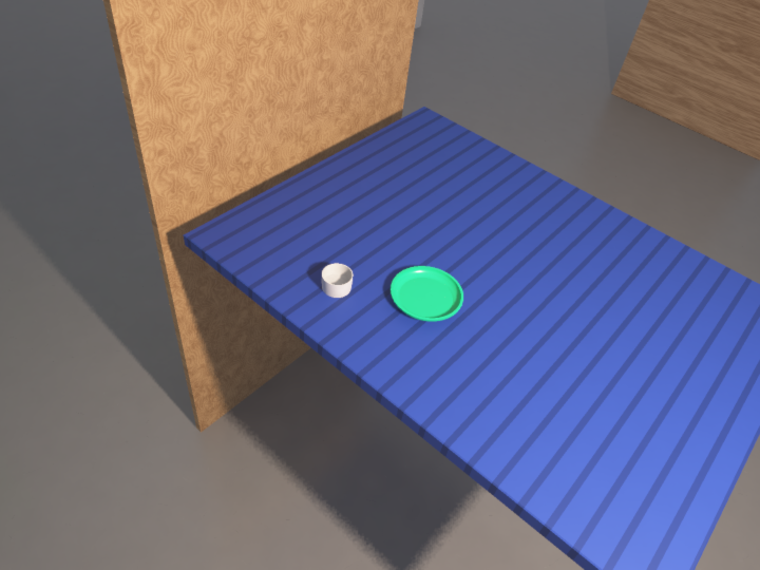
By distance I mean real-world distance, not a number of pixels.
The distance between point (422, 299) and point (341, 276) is 158 millimeters.
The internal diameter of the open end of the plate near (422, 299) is 126 millimeters.
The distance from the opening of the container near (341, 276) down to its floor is 25 millimeters.
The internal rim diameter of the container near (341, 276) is 54 millimeters.
